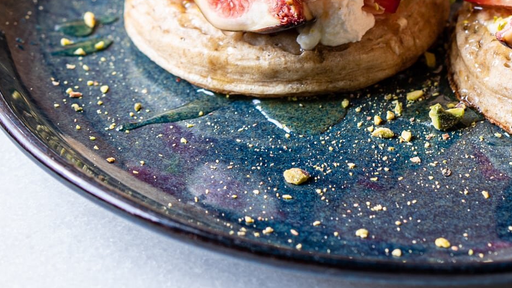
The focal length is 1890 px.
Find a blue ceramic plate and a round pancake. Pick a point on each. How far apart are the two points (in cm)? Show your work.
Blue ceramic plate: pixel (422, 175), depth: about 50.5 cm
Round pancake: pixel (272, 49), depth: about 53.7 cm
Gap in the image plane: about 5.2 cm
Depth gap = 53.7 - 50.5 = 3.2 cm
Distance = sqrt(gap in the image plane^2 + depth gap^2) = sqrt(5.2^2 + 3.2^2) = 6.1 cm
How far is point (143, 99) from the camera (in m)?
0.534
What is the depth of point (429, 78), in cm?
54.5
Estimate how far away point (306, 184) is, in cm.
50.2
